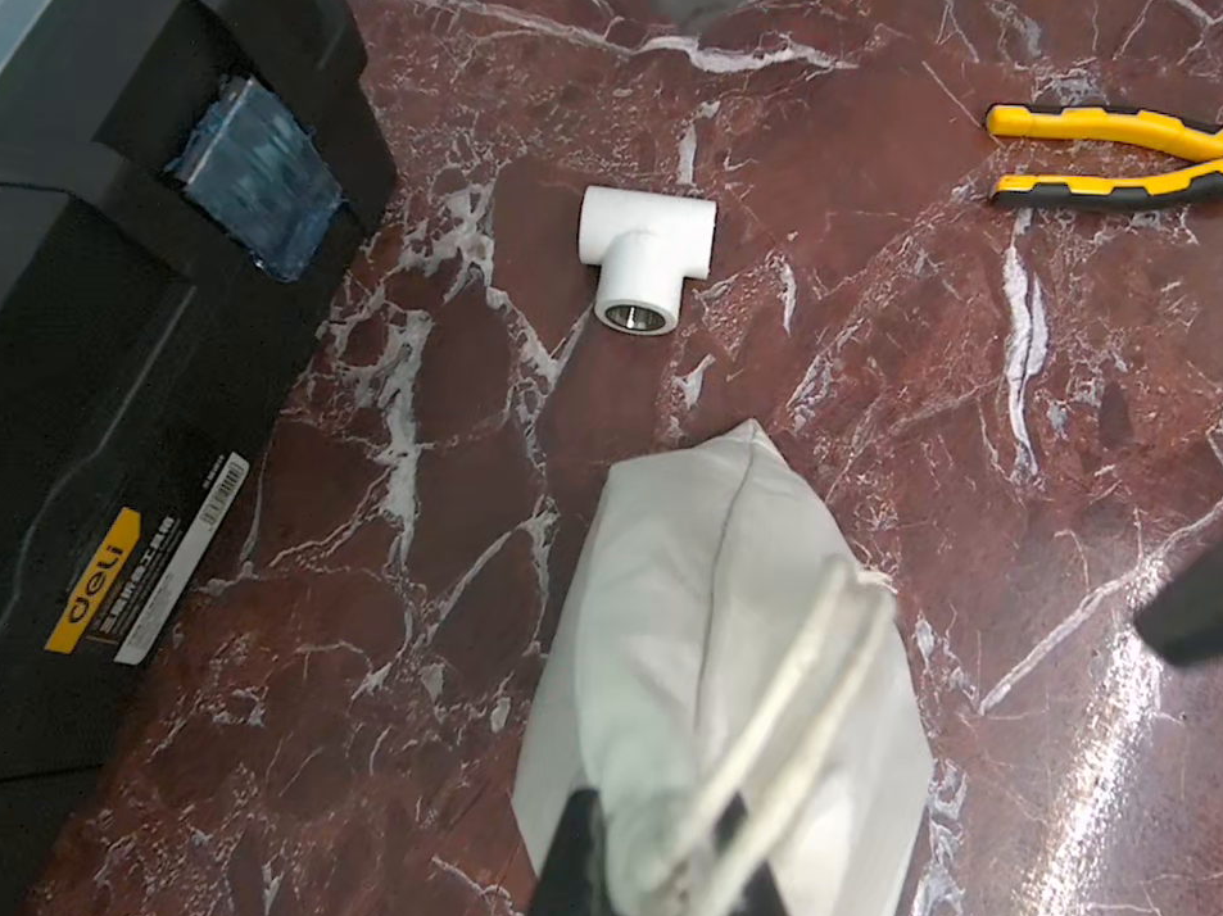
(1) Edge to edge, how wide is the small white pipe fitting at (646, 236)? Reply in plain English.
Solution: The estimated width of the small white pipe fitting at (646, 236) is 0.061 m.
